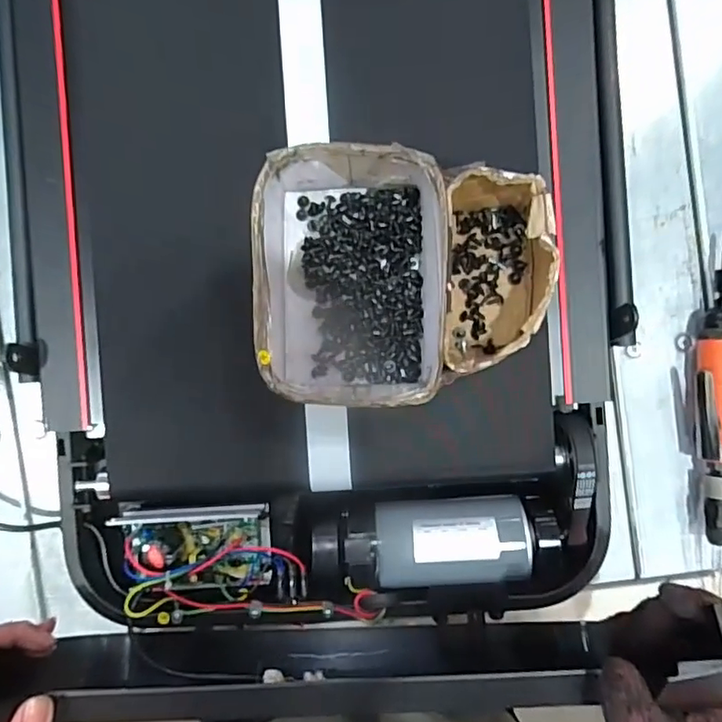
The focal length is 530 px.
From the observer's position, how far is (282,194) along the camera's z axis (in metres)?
0.45

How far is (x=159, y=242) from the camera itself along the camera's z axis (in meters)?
0.53

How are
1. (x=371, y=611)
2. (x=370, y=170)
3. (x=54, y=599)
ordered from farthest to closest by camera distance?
(x=54, y=599) → (x=371, y=611) → (x=370, y=170)

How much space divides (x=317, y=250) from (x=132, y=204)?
19.6 cm

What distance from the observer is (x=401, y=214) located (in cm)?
44.3

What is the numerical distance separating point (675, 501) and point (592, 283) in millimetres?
253

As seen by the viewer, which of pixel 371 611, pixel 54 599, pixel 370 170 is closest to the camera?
pixel 370 170

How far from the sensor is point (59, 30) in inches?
18.30

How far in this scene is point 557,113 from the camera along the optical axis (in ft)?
1.47

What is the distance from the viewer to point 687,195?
518 mm

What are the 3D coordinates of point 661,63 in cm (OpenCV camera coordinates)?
(29.6, -29.4, 52.5)

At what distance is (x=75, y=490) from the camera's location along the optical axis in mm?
478

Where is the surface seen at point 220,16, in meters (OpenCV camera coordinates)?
(-0.148, -0.363, 0.561)

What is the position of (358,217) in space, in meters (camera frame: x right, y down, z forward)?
(-0.002, -0.120, 0.446)

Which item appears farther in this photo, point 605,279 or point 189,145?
point 189,145

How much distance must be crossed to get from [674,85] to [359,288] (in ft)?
1.25

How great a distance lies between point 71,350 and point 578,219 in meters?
0.45

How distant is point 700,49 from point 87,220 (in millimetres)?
597

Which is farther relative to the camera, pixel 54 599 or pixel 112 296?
pixel 54 599

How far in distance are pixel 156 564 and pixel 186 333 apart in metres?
0.22

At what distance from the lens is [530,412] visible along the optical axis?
1.510ft

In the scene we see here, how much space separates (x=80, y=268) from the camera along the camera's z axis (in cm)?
46.2

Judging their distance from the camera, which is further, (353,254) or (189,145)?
(189,145)
